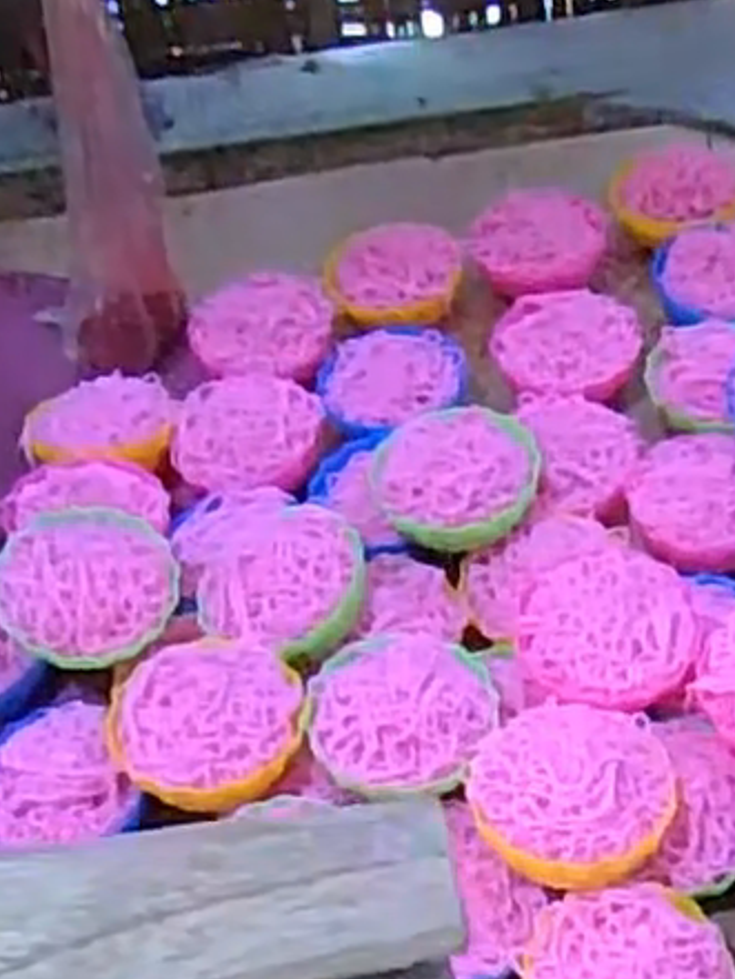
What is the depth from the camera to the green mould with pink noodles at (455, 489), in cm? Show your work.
Opposite edges: (369, 476), (541, 475)
Real size across the line of sight ≈ 6.4 cm
Size in the image = √((541 - 369)² + (476 - 475)²) = 172 px
Focal length ≈ 1400 px
Depth = focal length × real size / size in the image = 1400 × 6.4 / 172 = 52.1 cm
